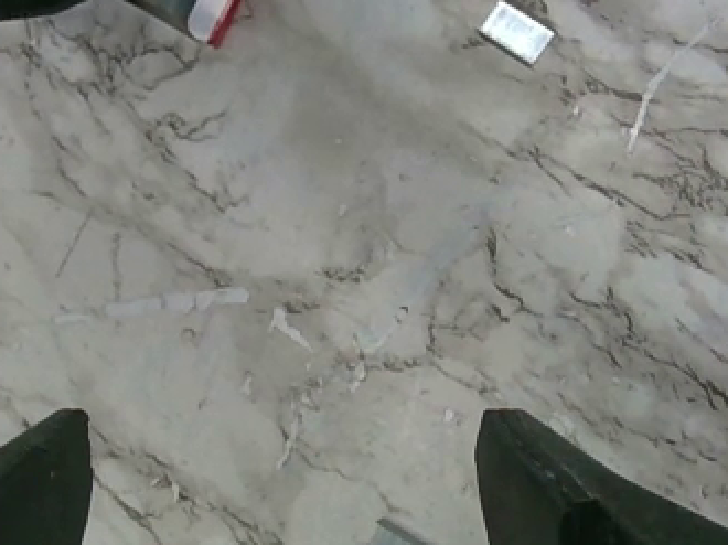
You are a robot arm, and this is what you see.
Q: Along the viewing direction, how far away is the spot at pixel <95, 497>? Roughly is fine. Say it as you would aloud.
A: Thirty-three centimetres
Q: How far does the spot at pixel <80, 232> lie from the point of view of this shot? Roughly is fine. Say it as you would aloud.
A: Thirty-four centimetres
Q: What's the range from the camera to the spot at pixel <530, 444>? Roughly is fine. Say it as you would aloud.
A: Twelve centimetres
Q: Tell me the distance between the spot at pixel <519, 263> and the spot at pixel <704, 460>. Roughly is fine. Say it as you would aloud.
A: Eight centimetres
